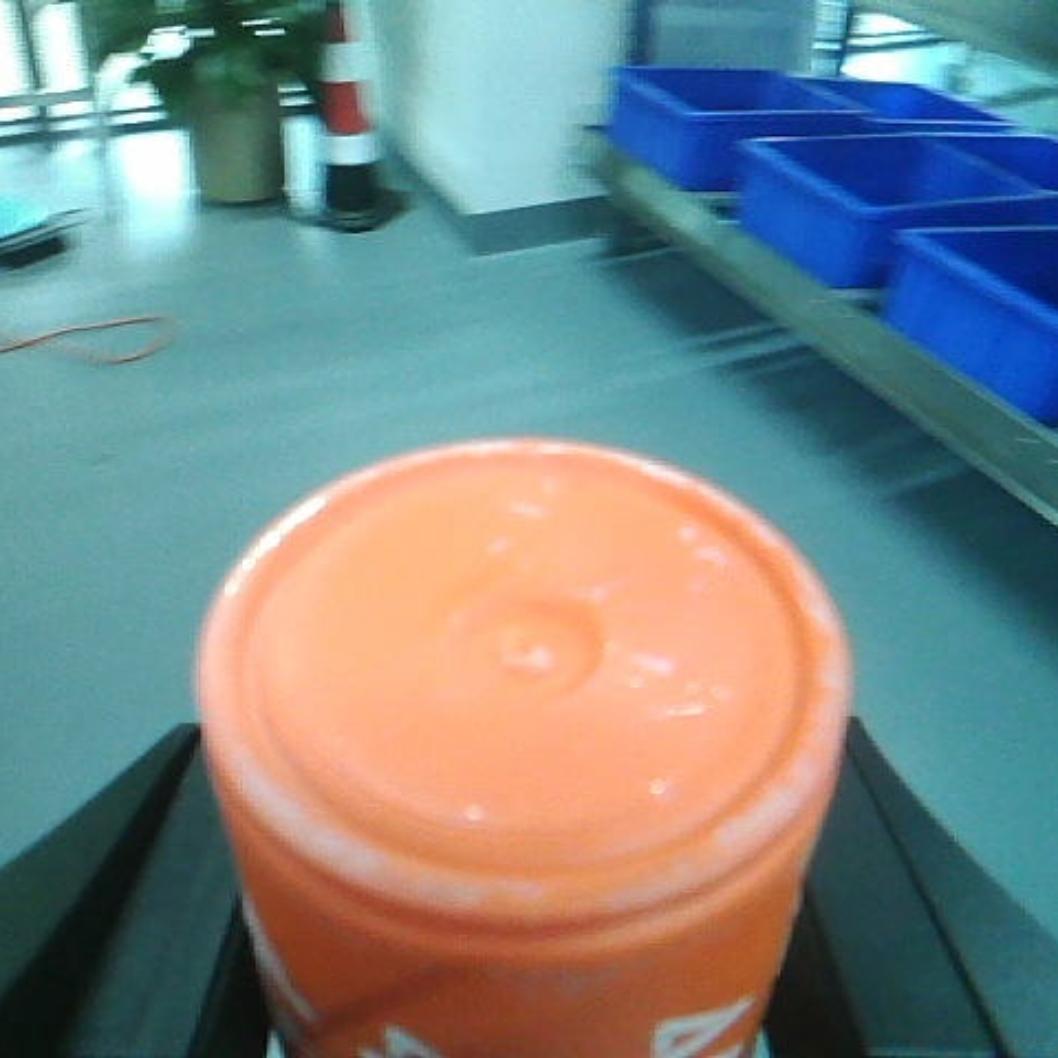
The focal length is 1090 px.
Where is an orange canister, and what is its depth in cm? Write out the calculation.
Position in the image: (521, 684)
Opposite edges: (206, 748), (840, 748)
Size in pixels = 840 - 206 = 634 px
True size ≈ 5.0 cm
Distance = focal length * true size / size in pixels = 1090 * 5.0 / 634 = 8.6 cm
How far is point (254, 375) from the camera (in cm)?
213.3
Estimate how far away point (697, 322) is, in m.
2.348
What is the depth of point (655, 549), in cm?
10.1
